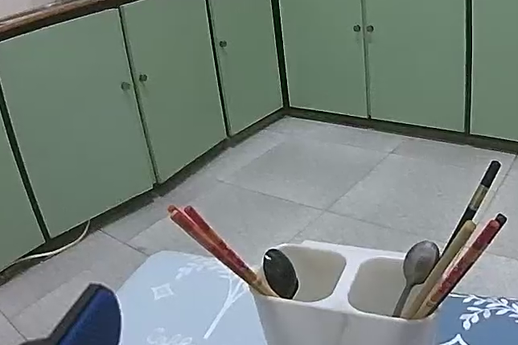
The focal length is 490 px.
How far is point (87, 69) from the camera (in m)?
1.487
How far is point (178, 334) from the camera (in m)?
0.493
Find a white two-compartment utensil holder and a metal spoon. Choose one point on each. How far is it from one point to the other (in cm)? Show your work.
White two-compartment utensil holder: at (337, 325), depth ≈ 36.4 cm
Metal spoon: at (417, 264), depth ≈ 39.1 cm
Offset across the image ≈ 7.8 cm
Depth offset = 39.1 - 36.4 = 2.7 cm
Straight-line distance = √(offset across the image² + depth offset²) = √(7.8² + 2.7²) = 8.3 cm
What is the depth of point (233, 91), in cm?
213.6
